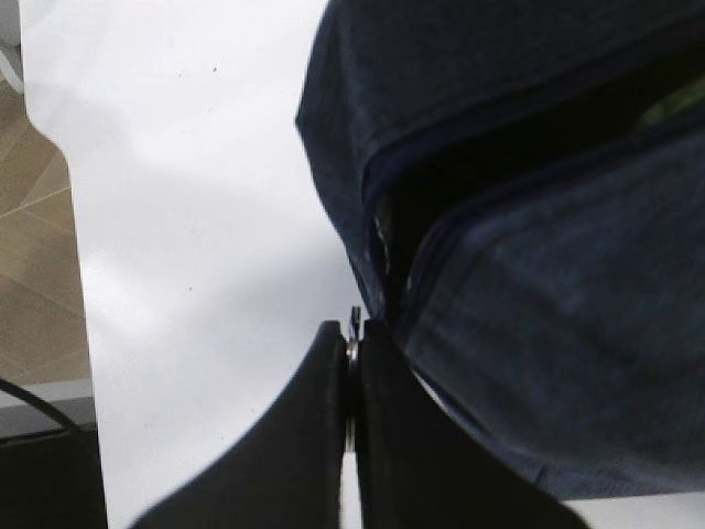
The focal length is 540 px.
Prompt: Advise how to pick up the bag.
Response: Pinch a fold of the cloth near the opening and lift slowly, because the soft sides can sag and let the contents shift.

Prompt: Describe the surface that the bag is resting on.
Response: The bag is resting on a smooth white tabletop.

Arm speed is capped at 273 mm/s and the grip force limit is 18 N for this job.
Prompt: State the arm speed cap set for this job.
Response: The arm speed cap is 273 mm/s.

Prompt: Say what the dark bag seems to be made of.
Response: It seems to be made of dark navy woven fabric.

Prompt: Estimate depth: the spot at pixel (228, 150).
Response: About 33.5cm from the camera.

Prompt: Determine whether the brown floor at pixel (33, 231) is positioned farther from the camera than the spot at pixel (174, 168). True or false?
Response: True

